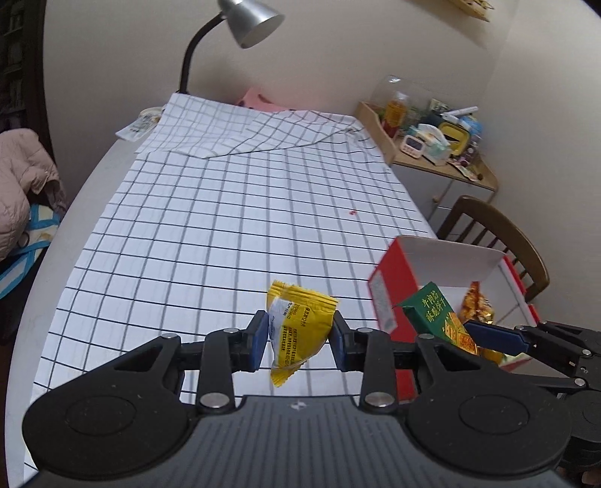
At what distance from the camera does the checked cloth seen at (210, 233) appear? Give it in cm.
44.8
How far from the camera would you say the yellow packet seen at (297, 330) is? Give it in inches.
5.3
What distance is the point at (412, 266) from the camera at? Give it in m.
0.433
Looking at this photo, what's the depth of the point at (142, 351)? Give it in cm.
7.9
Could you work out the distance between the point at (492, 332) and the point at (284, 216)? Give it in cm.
41.3
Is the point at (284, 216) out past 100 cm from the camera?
nope
